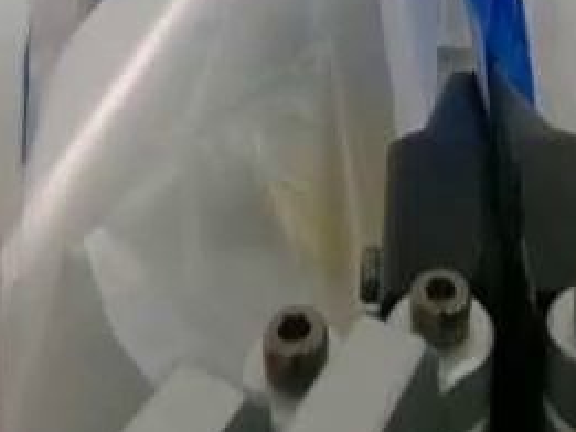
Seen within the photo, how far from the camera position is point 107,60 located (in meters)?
0.294

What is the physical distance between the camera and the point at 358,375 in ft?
0.246

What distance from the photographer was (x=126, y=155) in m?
0.298

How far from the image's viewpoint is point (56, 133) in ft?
0.966

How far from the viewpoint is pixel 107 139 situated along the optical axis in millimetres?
294

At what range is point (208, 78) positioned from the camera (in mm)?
306

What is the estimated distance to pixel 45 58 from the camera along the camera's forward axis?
330mm

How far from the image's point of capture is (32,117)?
0.342m

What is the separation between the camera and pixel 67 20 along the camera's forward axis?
323mm

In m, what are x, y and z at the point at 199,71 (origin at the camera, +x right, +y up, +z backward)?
(-0.035, 0.045, -0.303)
